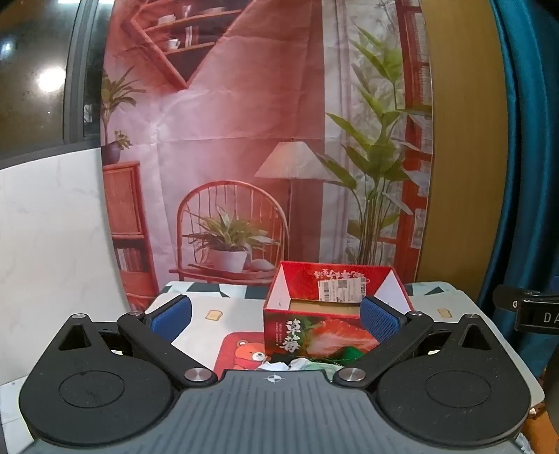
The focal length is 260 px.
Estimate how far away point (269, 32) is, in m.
0.659
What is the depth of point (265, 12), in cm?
63.4
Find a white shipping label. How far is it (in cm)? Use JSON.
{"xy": [334, 290], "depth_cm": 67.2}
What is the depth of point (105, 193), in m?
0.863
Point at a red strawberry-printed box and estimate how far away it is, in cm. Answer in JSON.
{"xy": [296, 327], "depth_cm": 47.7}
